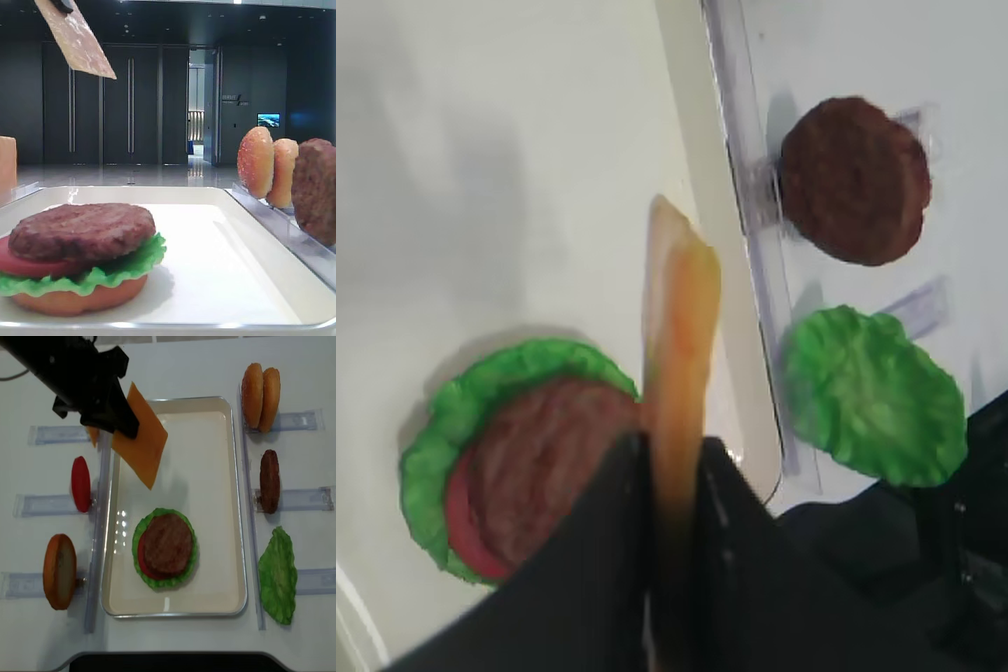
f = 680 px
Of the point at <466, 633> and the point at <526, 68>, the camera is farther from the point at <526, 68>.
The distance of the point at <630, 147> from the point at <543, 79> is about 0.053m.
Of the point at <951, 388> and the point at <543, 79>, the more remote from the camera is the point at <951, 388>.
